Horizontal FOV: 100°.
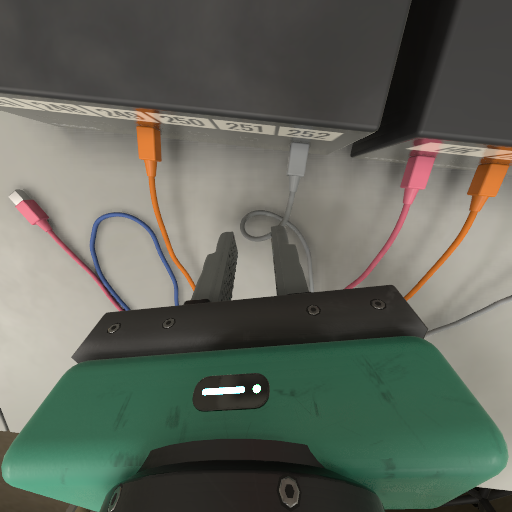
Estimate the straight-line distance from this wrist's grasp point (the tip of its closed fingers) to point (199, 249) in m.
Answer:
0.104

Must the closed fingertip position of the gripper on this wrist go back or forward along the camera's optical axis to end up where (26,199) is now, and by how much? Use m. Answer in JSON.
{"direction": "forward", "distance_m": 0.065}

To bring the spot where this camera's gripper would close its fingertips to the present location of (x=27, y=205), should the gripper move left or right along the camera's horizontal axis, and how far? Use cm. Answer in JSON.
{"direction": "left", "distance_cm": 24.1}

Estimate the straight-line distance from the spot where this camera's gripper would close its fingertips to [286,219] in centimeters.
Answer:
3.9

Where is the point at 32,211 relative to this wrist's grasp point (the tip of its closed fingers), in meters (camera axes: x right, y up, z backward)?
(-0.238, 0.035, -0.064)

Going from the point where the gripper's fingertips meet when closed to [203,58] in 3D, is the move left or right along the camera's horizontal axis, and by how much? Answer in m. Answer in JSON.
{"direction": "left", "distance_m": 0.025}

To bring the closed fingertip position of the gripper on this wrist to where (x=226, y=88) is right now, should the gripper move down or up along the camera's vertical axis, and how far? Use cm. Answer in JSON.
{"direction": "up", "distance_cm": 7.5}

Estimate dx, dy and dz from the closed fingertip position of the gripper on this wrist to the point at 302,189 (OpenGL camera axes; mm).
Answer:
(50, 57, -56)

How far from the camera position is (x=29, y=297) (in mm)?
277

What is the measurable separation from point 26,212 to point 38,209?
0.010m

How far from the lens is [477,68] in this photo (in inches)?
4.11

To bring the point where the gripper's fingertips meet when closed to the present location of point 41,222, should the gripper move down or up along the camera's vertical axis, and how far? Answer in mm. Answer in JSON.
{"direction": "up", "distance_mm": 25}

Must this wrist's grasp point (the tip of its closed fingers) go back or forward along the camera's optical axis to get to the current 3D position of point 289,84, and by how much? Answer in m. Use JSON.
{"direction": "back", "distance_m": 0.055}

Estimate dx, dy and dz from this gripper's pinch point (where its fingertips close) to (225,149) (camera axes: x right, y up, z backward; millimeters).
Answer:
(-29, 94, -47)

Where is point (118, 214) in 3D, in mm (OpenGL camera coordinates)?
(-150, 45, -232)

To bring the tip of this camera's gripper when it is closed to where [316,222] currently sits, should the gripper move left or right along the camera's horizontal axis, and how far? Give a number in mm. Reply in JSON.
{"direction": "right", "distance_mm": 67}

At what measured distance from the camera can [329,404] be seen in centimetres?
4.7

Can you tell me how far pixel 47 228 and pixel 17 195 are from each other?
0.133 ft

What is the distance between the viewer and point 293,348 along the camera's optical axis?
2.38 inches
